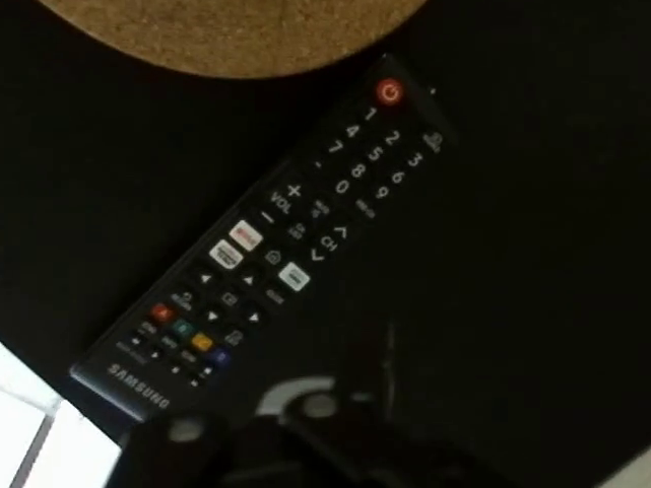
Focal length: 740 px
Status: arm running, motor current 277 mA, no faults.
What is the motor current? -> The motor current is 277 mA.
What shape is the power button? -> Round.
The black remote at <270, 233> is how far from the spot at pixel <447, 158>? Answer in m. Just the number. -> 0.076
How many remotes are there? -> There is one remote.
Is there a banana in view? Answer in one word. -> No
